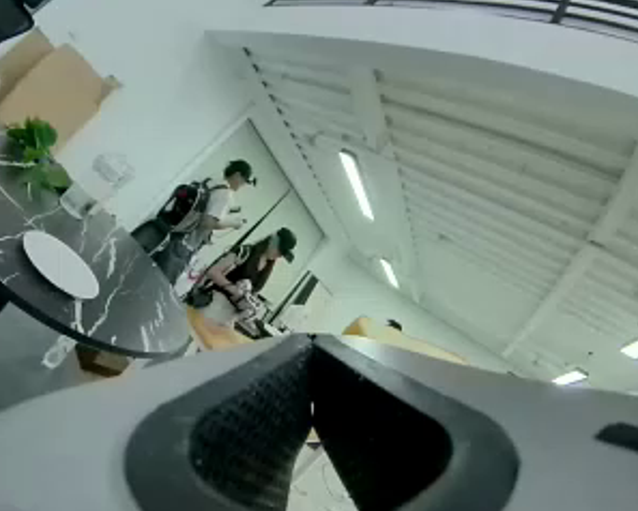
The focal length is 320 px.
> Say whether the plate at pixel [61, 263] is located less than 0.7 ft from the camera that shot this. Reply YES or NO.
NO
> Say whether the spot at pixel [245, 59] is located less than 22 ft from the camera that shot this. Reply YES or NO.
YES
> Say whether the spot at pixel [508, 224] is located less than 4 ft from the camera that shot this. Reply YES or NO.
NO
